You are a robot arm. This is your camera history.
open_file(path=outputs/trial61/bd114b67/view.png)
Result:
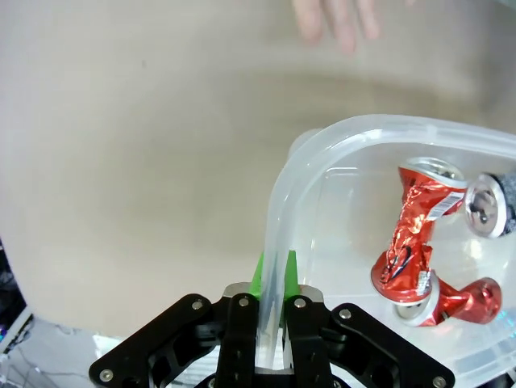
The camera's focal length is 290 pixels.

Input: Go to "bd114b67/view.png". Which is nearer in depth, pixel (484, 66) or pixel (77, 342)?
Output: Pixel (484, 66)
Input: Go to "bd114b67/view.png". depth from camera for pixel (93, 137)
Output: 12.6 inches
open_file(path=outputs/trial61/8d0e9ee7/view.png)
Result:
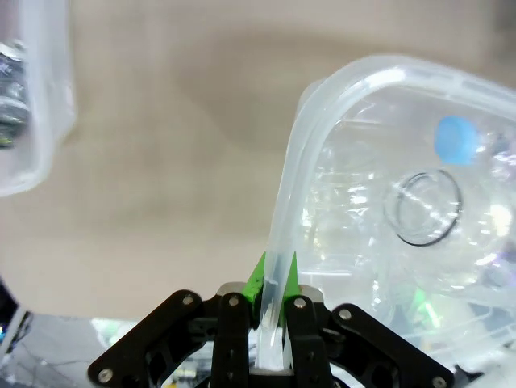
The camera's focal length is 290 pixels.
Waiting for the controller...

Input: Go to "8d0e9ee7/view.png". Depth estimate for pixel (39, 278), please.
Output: 13.5 inches
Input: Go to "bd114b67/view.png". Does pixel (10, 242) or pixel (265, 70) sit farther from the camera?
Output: Pixel (10, 242)
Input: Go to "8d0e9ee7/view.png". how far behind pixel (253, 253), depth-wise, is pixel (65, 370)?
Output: 59.3 inches
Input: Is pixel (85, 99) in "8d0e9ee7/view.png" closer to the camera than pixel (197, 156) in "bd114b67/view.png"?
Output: Yes
